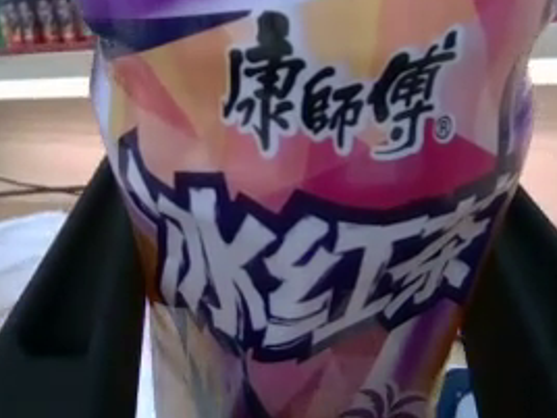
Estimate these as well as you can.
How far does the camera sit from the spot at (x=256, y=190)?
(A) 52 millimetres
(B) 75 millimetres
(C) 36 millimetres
B
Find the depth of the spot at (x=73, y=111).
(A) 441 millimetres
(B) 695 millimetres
B
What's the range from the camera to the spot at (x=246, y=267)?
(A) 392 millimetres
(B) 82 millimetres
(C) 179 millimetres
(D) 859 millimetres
B
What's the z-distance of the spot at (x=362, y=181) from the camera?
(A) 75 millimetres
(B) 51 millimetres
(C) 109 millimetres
A
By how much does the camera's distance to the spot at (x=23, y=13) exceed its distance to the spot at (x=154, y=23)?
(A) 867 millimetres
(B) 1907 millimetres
B
